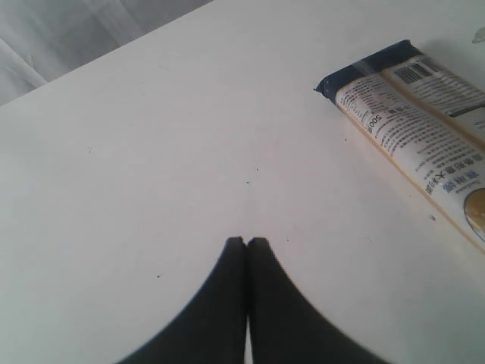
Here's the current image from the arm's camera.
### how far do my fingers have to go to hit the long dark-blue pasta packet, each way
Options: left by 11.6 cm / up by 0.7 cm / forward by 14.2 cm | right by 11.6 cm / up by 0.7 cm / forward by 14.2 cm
right by 11.6 cm / up by 0.7 cm / forward by 14.2 cm

